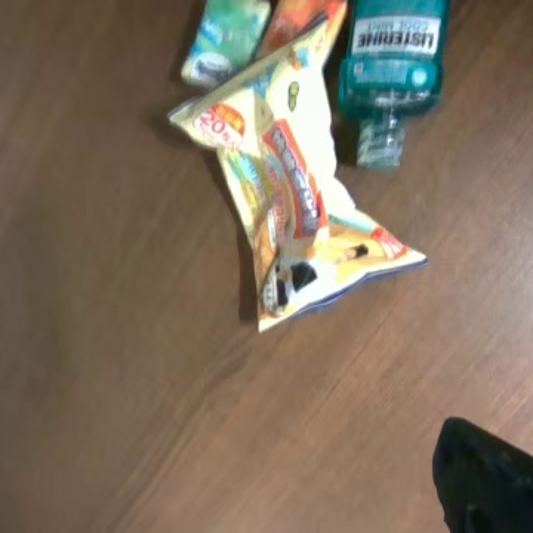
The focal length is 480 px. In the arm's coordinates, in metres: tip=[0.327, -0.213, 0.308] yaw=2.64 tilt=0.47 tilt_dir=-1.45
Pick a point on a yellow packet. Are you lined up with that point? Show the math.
Yellow packet: at (324, 249)
Where the gripper would land: (304, 299)
Error right in the image ≈ 0.013 m
Error up in the image ≈ 0.035 m
Image right, in the arm's axes = (cos(yaw), sin(yaw)) = (cos(2.64), sin(2.64)) = (-0.877, 0.481)
Image up, in the arm's axes = (-sin(yaw), cos(yaw)) = (-0.481, -0.877)
Move = error right * image right + error up * image up = 0.013 * (-0.877, 0.481) + 0.035 * (-0.481, -0.877) = (-0.028, -0.024) m
Target = tip + move = (0.327, -0.213) + (-0.028, -0.024) = (0.299, -0.237) m
Length of the move = sqrt((-0.028)^2 + (-0.024)^2) = 0.037 m
Lined up (within 0.02 m)? 0.037 >= 0.02, so no
